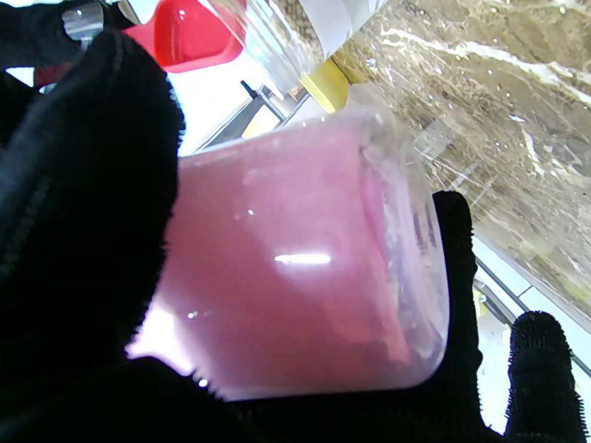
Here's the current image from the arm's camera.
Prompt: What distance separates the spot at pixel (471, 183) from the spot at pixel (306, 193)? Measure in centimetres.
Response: Roughly 31.6cm in a straight line.

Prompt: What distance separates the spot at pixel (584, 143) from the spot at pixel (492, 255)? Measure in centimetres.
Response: Roughly 48.8cm in a straight line.

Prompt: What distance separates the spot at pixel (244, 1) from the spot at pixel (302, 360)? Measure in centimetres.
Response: Roughly 10.2cm in a straight line.

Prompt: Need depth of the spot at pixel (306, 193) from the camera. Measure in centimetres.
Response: The depth is 7.6cm.

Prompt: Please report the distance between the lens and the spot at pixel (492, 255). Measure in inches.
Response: Its depth is about 24.1in.

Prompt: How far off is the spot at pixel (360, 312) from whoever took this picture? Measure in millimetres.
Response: 78mm, roughly.

